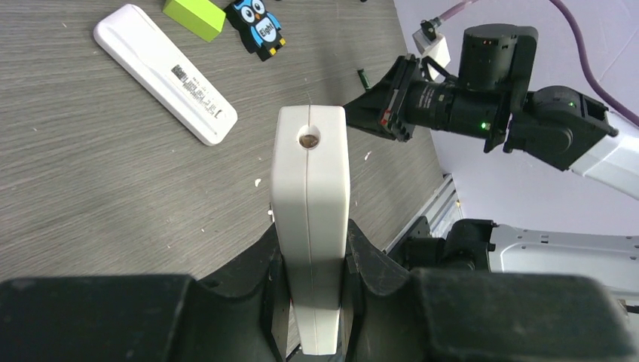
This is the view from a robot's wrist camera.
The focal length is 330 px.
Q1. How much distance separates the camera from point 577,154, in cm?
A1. 33.3 centimeters

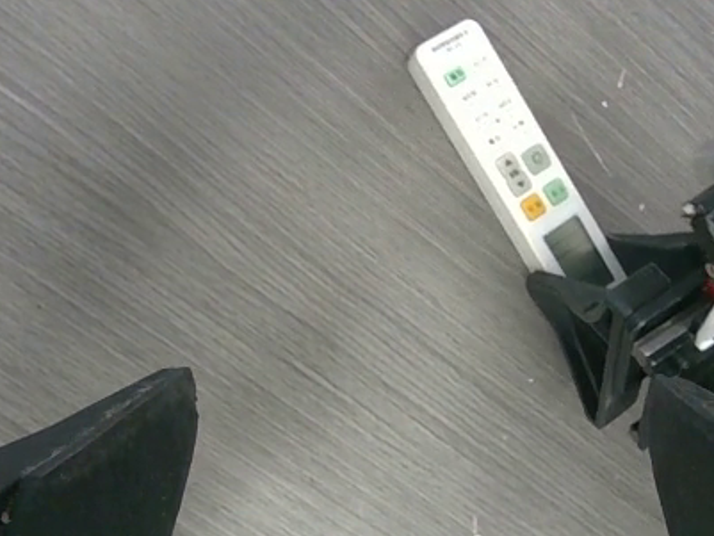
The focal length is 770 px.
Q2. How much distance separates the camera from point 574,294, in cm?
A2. 32.4 centimeters

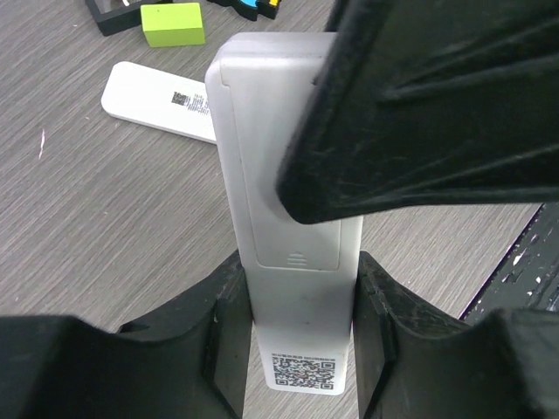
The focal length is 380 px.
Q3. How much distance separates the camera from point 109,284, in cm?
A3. 31.7 centimeters

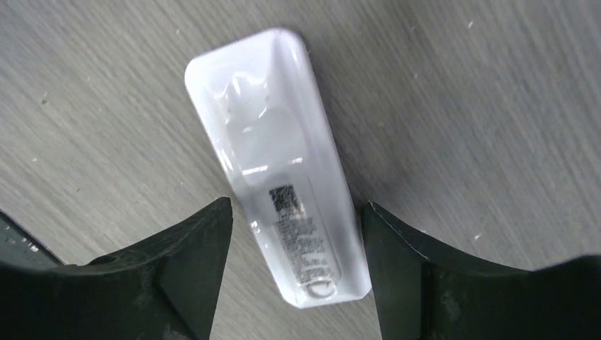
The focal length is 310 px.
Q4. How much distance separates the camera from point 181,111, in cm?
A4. 14.0 centimeters

